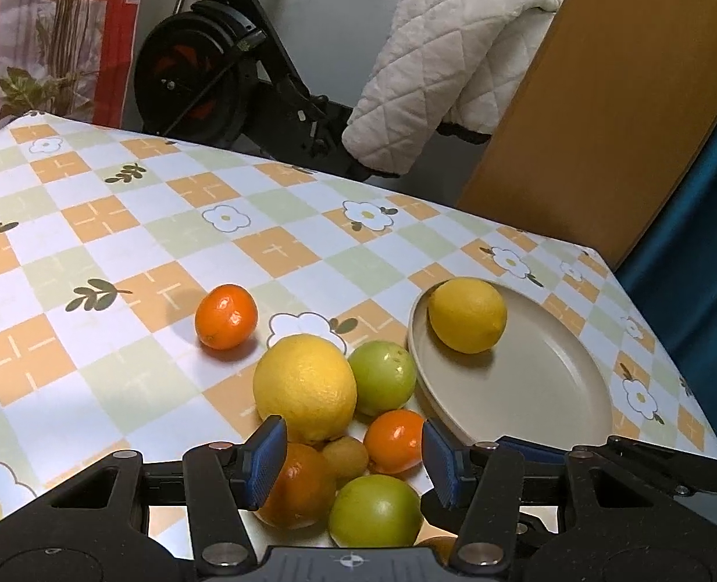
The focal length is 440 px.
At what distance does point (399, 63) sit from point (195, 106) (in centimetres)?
68.2

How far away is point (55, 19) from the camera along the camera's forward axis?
589 mm

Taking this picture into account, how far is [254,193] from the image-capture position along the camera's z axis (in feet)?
1.364

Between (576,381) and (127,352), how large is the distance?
0.358 metres

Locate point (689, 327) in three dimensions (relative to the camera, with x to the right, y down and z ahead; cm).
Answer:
(54.8, 4.9, 56.4)

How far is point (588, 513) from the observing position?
0.204 feet

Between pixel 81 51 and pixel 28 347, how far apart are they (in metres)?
0.857

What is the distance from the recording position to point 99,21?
698mm

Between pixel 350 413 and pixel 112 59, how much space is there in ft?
3.364

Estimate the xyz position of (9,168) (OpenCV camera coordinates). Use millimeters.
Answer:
(-349, -133, 321)

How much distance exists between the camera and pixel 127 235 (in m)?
0.311

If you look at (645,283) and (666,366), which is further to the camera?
(645,283)

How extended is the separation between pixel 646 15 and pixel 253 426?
739 millimetres

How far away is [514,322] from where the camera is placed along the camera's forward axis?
0.384m

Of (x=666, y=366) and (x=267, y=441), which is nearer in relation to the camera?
(x=267, y=441)

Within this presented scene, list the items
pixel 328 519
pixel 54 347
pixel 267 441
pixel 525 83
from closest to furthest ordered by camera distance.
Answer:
1. pixel 267 441
2. pixel 328 519
3. pixel 54 347
4. pixel 525 83

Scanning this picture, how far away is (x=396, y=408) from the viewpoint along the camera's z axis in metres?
0.253

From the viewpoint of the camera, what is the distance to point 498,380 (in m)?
0.326

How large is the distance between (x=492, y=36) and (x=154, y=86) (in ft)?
3.273

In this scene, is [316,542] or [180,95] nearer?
[316,542]

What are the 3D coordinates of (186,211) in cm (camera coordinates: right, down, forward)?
(-15.1, -7.2, 35.9)

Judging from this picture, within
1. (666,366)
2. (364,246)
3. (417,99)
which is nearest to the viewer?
(364,246)

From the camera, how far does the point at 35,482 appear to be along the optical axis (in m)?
0.158
